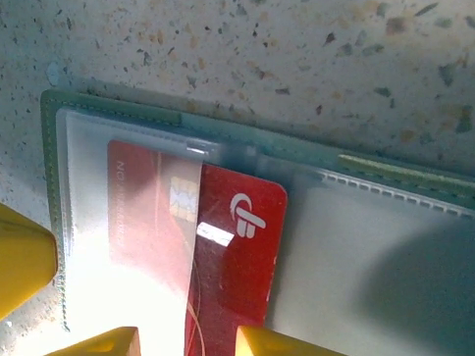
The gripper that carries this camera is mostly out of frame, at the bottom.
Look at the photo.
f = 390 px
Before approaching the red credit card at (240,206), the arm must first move 13 mm right and 29 mm up.
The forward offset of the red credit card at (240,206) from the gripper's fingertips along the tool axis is 17 mm.
